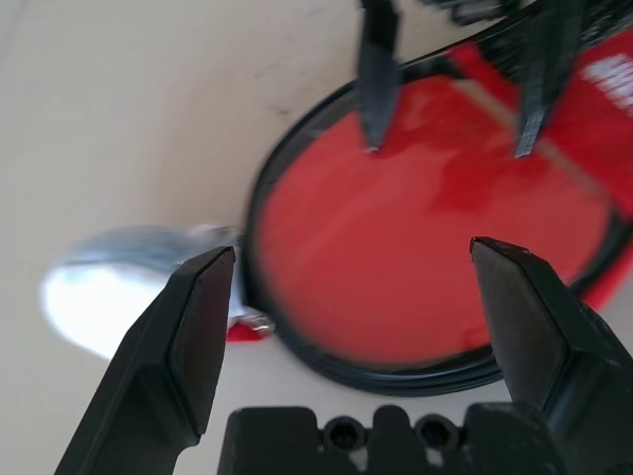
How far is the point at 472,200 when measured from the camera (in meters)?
0.201

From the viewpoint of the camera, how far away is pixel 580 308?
0.081m

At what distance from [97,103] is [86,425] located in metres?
0.382

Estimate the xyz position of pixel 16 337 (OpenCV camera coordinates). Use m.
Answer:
(-0.203, 0.068, 0.282)

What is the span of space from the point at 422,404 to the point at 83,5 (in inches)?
21.25

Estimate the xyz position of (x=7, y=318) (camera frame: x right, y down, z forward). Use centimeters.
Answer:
(-21.6, 5.7, 29.2)

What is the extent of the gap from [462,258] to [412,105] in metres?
0.095

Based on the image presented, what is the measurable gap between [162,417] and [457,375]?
138mm

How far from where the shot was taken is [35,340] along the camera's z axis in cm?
27.5

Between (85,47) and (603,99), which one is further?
(85,47)

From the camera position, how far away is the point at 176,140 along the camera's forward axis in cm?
32.0

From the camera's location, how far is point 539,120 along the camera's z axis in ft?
0.577

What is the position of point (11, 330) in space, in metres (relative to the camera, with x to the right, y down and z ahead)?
(-0.210, 0.064, 0.286)

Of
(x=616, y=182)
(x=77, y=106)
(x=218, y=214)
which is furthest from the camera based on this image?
(x=77, y=106)

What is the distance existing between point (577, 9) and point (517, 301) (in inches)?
5.59

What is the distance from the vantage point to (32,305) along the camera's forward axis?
291 millimetres

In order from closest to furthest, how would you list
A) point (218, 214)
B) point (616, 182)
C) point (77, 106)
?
point (616, 182), point (218, 214), point (77, 106)

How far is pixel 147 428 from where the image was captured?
0.076 meters

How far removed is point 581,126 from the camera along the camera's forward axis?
0.194 meters

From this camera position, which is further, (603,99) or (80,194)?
(80,194)

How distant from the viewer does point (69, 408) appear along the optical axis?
0.243 metres

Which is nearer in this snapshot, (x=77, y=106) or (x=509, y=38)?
(x=509, y=38)

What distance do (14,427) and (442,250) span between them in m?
0.270
